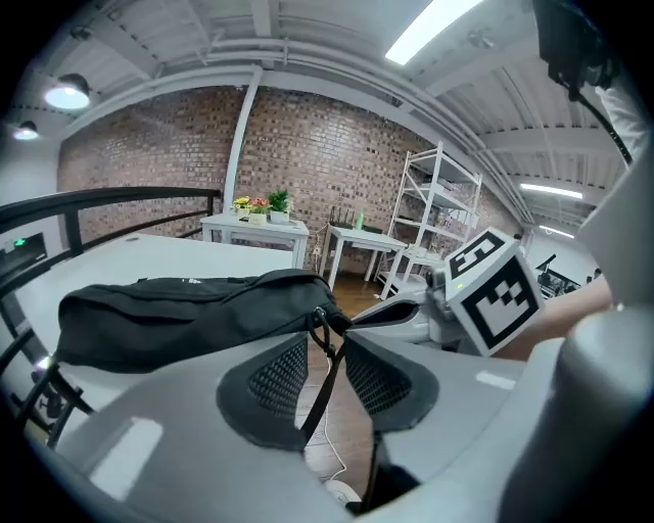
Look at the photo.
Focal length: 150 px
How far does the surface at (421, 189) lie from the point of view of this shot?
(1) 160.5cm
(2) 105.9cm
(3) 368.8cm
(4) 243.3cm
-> (1) 160.5cm
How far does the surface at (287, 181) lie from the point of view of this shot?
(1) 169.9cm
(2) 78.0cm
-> (1) 169.9cm
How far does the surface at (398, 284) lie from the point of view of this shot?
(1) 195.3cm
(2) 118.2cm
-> (1) 195.3cm
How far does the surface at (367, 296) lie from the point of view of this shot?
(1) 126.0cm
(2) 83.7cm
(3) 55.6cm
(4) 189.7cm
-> (4) 189.7cm
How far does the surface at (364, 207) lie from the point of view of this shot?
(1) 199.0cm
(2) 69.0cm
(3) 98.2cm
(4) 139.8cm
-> (1) 199.0cm
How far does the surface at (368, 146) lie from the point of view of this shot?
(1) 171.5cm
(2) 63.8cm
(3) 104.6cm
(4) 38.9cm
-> (1) 171.5cm
